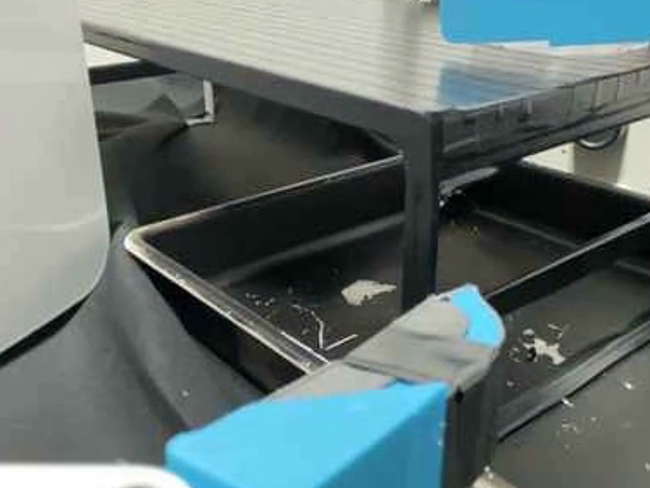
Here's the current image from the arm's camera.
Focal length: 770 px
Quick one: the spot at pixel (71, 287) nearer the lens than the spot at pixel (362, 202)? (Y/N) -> Y
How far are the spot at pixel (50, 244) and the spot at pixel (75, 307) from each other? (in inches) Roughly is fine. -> It's about 2 in.
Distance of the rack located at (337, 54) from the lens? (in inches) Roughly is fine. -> It's 13 in away.
